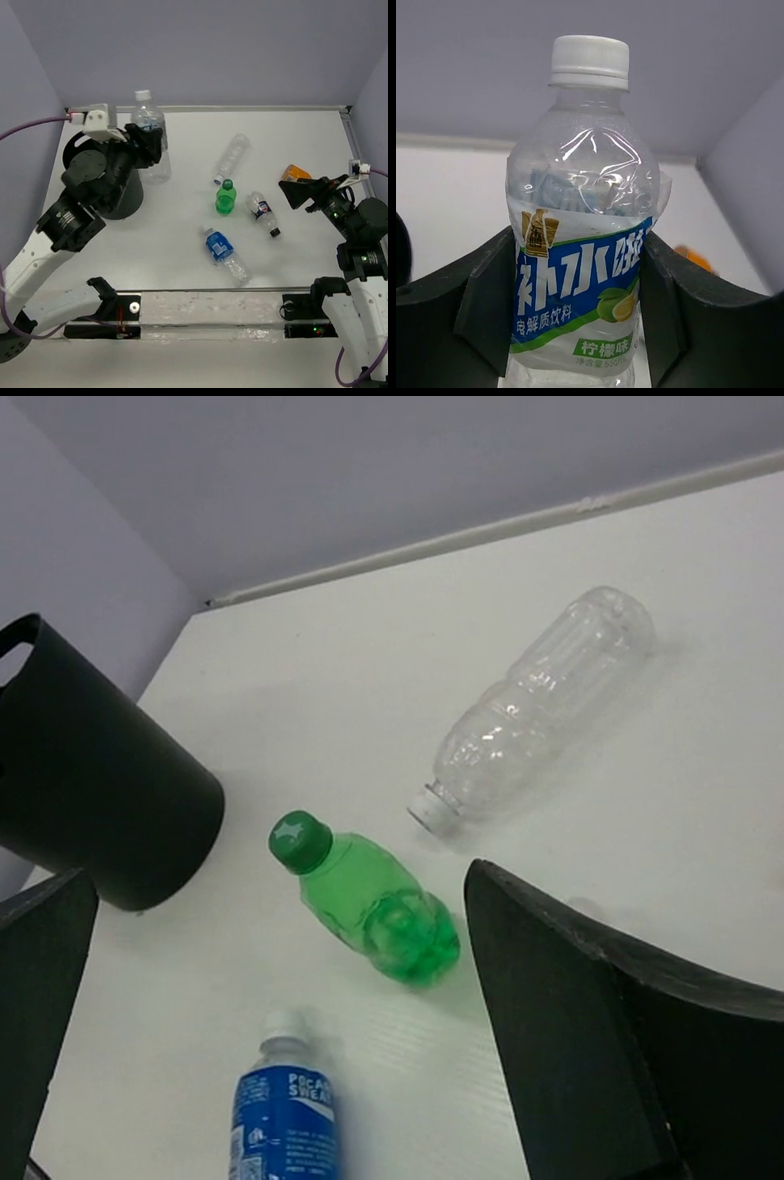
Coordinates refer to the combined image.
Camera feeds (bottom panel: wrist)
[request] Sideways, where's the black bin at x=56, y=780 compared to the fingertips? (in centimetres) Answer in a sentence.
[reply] The lateral shift required before the jaws line up with the black bin at x=56, y=780 is 20 cm to the left.
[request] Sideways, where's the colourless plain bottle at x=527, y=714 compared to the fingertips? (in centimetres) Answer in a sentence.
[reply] The lateral shift required before the jaws line up with the colourless plain bottle at x=527, y=714 is 16 cm to the right.
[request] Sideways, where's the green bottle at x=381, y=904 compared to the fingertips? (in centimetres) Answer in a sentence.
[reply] The lateral shift required before the jaws line up with the green bottle at x=381, y=904 is 5 cm to the right.
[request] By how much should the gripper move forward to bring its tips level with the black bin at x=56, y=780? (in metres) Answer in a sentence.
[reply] The approach-axis offset between the TCP and the black bin at x=56, y=780 is 0.27 m.
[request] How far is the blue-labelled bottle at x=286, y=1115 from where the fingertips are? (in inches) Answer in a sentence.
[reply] The blue-labelled bottle at x=286, y=1115 lies roughly 11 in from the fingertips.
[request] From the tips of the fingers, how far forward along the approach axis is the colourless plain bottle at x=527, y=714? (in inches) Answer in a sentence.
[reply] The fingertips would draw level with the colourless plain bottle at x=527, y=714 after a forward move of 9 in.
